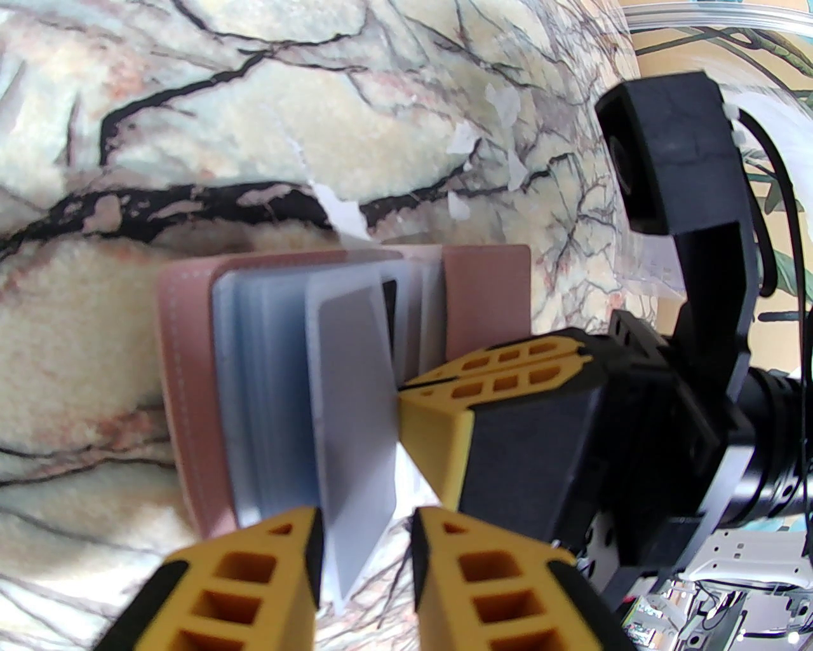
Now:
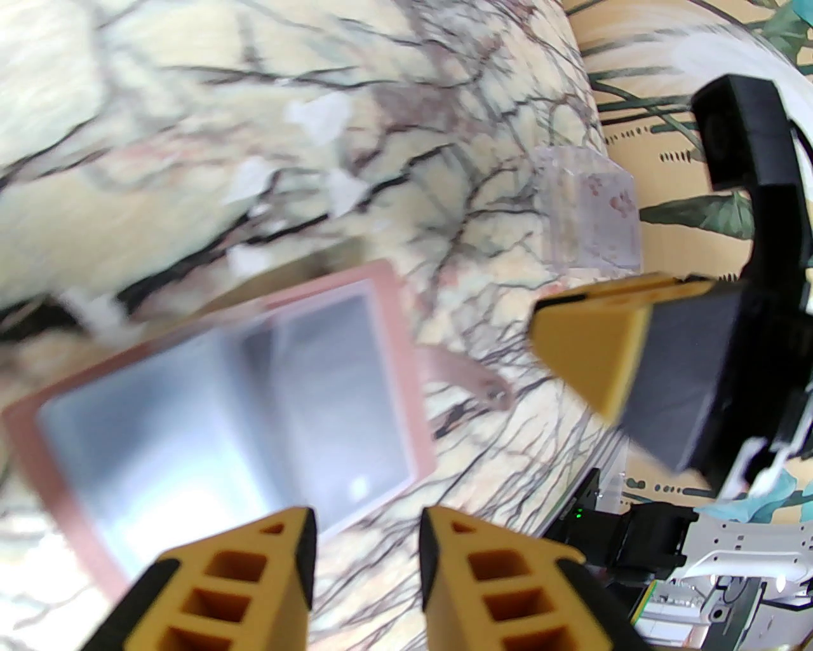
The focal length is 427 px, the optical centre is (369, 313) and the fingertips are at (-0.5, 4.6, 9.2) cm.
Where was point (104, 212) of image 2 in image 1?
[361, 123]
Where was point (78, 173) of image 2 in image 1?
[341, 78]
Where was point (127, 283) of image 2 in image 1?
[374, 196]
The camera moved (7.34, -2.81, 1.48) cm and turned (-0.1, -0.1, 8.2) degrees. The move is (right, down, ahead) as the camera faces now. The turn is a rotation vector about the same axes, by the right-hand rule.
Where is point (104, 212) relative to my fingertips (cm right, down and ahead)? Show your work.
Same point in image 1: (361, 123)
Lens distortion: too large to triangulate
Depth by eye ≈ 11.2 cm
Right of the camera ≈ -8.4 cm
Down from the camera ≈ -3.2 cm
Offset = (right, down, depth) − fingertips = (-8.4, -3.2, 11.2) − (-0.5, 4.6, 9.2) = (-7.9, -7.8, 2.0) cm
Is that point where the fingertips would close? no
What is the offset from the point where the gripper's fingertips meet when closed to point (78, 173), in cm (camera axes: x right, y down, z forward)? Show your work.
Same point in image 1: (341, 78)
Lens distortion: too large to triangulate
Depth by eye ≈ 10.4 cm
Right of the camera ≈ -9.2 cm
Down from the camera ≈ -4.4 cm
Offset = (right, down, depth) − fingertips = (-9.2, -4.4, 10.4) − (-0.5, 4.6, 9.2) = (-8.7, -9.0, 1.2) cm
Is that point where the fingertips would close? no
